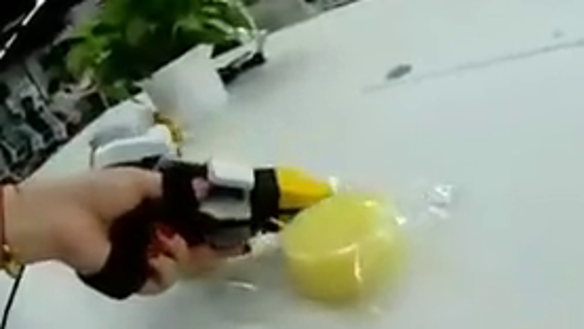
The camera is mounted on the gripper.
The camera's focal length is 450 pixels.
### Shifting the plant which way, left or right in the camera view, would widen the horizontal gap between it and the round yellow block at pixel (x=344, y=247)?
left

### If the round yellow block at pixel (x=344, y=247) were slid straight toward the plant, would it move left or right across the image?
left

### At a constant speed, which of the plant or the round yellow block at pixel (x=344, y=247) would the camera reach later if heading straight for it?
the plant

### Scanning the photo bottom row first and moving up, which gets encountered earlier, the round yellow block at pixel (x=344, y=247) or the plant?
the round yellow block

